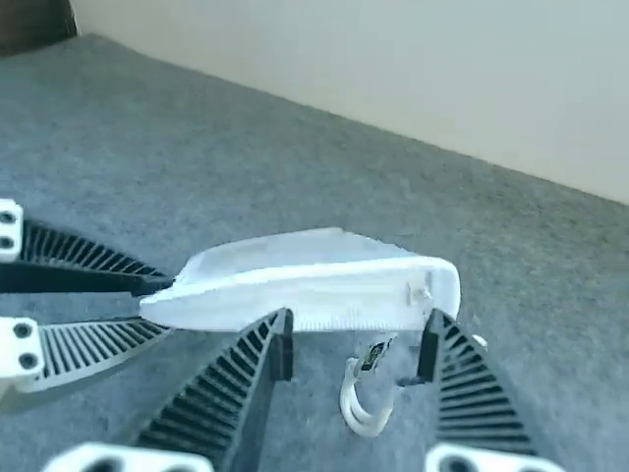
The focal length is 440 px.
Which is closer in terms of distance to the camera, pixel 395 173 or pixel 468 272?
pixel 468 272

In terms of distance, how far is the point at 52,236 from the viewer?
0.591ft

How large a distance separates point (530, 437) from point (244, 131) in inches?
19.16

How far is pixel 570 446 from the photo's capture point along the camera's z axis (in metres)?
0.276

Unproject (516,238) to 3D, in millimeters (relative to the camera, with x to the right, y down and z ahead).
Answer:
(177, 2, 414)

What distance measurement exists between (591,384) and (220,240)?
30.2 cm

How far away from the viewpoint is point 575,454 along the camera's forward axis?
0.273 meters

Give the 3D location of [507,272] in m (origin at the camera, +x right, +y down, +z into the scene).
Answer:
(0.155, 0.031, 0.380)

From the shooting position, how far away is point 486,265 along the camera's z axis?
15.13 inches

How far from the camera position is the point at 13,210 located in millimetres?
172

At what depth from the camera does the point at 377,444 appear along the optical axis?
0.266 meters

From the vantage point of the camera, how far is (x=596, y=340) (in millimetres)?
337

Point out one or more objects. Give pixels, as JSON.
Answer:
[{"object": "pouch", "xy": [304, 279]}]

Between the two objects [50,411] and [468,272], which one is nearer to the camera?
[50,411]

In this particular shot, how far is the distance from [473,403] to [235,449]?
48 mm

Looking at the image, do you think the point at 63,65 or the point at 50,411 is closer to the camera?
the point at 50,411

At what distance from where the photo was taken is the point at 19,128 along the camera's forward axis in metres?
0.489

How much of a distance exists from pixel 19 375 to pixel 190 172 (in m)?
0.334
